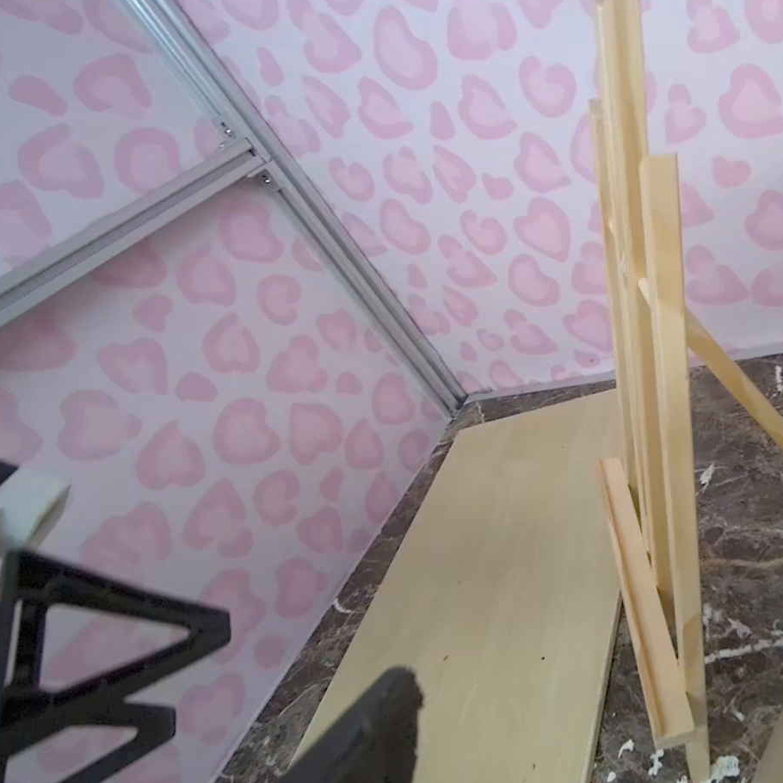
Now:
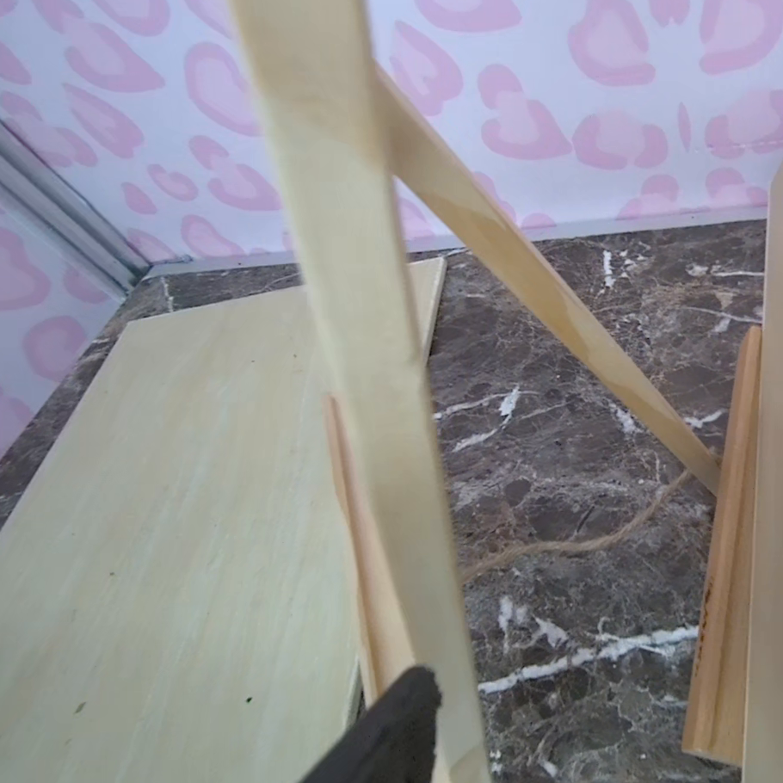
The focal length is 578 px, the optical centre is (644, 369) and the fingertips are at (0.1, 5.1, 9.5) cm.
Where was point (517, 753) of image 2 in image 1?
[716, 704]
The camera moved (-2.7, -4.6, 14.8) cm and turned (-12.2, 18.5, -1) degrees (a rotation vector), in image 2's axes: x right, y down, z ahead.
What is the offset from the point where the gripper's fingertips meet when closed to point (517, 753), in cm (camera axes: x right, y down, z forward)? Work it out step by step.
Match in image 1: (716, 704)
Lens distortion: small
With the camera's turn undone = (716, 704) rotated by (12.2, -18.5, 1) degrees = (524, 558)
Disparity in y = 558 - 753 = -195 px
Pixels from centre = 558 - 369 = 189 px
Depth = (focal length * move down - pixels from centre * move ahead) / disparity = (578 * (-4.6) - 189 * 14.8) / (-195) = (-2658.8 - 2797.2) / (-195) = -5456 / (-195) = 28.0 cm
Right of the camera ~ -6.1 cm
Down from the camera ~ 17.3 cm
Offset = (right, down, depth) - fingertips = (-6.1, 17.3, 28.0) - (0.1, 5.1, 9.5) = (-6.2, 12.2, 18.5) cm
Between the fingers? no
